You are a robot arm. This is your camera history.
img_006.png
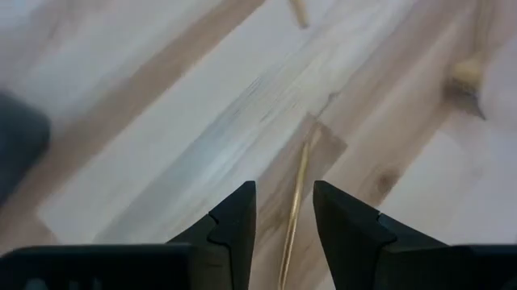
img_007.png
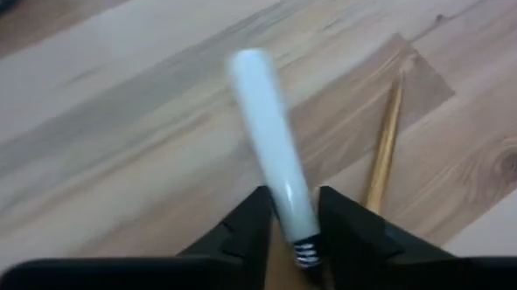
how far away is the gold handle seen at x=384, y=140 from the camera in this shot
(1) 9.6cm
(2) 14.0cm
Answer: 1
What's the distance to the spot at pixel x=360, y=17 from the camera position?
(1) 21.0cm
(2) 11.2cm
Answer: 2
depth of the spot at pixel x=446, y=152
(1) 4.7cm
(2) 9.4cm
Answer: 2
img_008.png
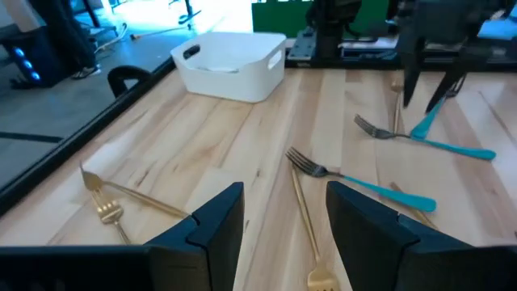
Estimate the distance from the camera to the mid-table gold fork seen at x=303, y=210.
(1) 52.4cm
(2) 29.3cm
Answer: 2
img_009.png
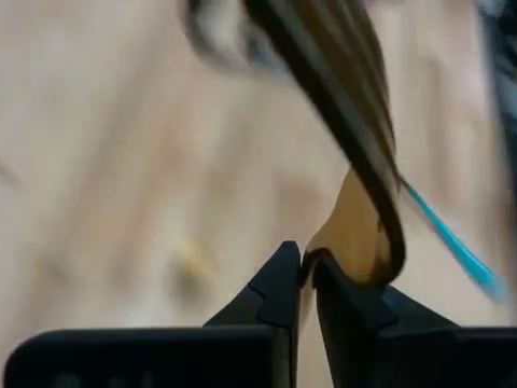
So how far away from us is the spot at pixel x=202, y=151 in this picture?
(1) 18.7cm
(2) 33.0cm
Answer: 2
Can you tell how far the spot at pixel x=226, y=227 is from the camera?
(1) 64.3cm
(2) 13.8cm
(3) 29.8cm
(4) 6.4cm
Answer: 3
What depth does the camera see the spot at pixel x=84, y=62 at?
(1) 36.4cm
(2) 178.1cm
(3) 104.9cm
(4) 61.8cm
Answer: 1
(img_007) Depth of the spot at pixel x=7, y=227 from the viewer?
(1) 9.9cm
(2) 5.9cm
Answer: 1
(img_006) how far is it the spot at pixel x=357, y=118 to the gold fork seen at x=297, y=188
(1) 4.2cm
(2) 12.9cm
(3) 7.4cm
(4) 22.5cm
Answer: 3
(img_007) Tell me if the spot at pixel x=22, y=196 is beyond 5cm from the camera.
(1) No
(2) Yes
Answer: 2
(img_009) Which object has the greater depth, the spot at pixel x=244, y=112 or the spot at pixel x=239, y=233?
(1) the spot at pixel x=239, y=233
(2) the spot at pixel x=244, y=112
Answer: 2
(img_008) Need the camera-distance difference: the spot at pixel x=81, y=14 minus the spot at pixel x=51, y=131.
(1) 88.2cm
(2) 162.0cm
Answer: 2
